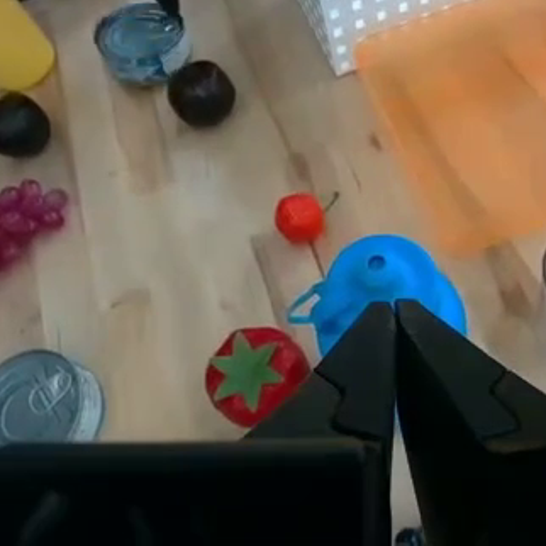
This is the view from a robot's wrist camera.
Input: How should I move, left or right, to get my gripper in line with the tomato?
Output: left
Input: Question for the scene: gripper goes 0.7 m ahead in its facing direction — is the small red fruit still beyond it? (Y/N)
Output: N.
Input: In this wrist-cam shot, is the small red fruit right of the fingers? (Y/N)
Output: N.
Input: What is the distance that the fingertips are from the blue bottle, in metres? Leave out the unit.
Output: 0.098
